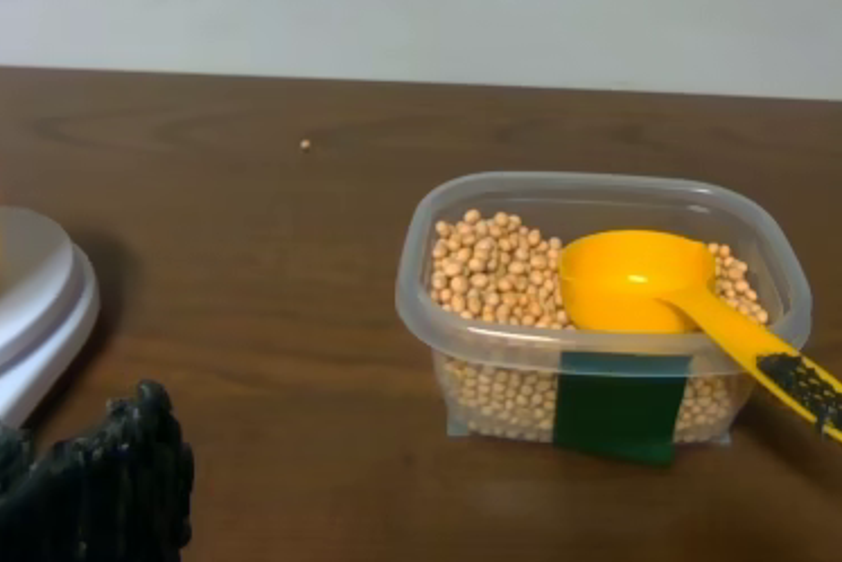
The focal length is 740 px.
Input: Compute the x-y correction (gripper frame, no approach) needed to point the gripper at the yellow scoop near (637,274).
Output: 1.7in right, then 3.5in down.
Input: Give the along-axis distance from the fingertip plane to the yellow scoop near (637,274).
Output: Roughly 7.9in.
